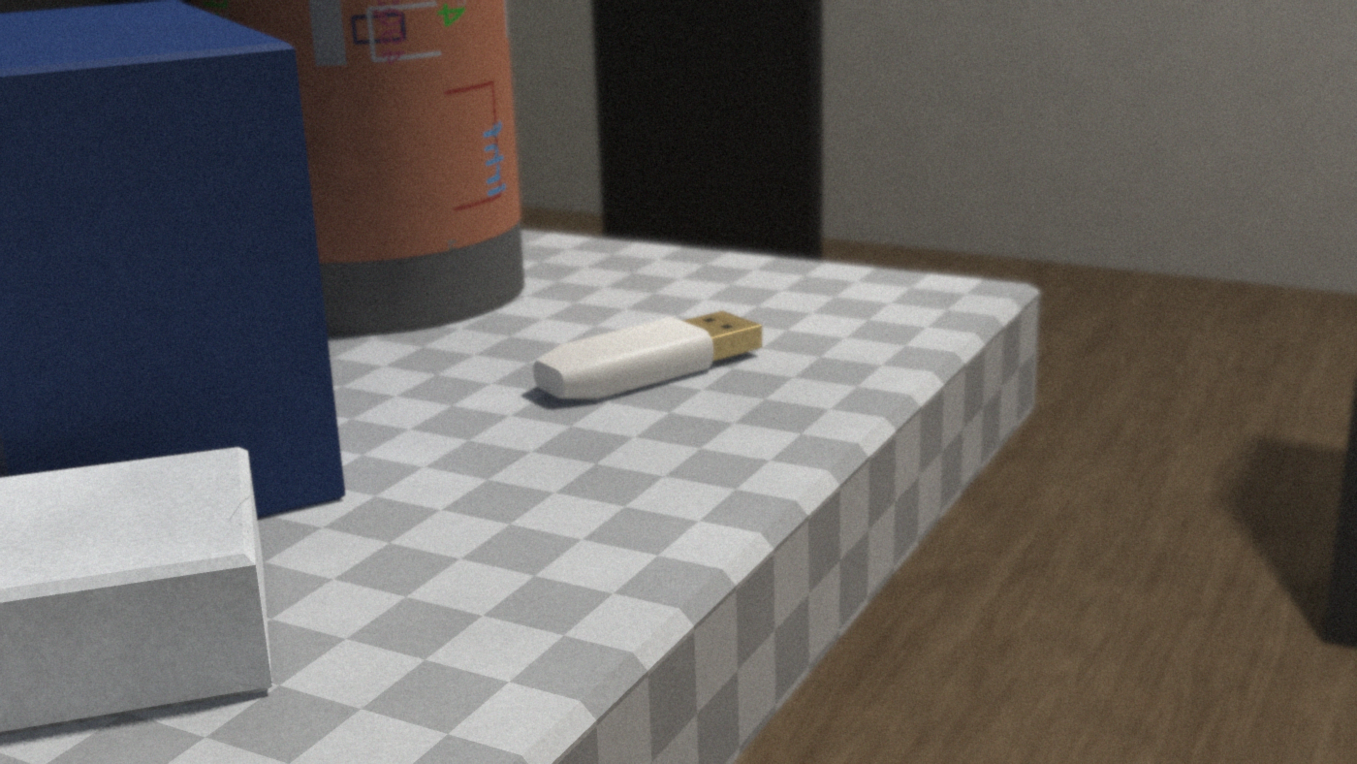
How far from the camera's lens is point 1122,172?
317.8 cm

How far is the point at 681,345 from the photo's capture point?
0.270 meters

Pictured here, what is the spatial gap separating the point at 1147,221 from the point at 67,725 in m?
3.205

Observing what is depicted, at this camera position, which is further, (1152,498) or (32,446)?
(1152,498)

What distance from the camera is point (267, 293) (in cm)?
21.3

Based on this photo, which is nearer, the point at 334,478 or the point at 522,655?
the point at 522,655

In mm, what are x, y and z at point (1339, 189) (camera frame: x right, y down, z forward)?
(1272, -370, 2985)

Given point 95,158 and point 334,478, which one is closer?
point 95,158

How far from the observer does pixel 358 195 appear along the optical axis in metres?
0.292

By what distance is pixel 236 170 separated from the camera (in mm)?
206

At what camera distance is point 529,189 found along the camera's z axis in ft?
12.872

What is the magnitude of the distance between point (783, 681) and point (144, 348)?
3.93 inches

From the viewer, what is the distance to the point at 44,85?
0.630 ft

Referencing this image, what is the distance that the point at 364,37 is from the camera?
11.14 inches

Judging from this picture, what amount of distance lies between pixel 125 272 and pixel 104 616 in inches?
2.12

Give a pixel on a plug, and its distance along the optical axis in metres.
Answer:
(644, 355), 0.266 metres

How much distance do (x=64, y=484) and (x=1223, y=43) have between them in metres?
3.105

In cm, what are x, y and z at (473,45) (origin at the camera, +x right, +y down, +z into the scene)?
(-3.9, -6.4, 29.6)
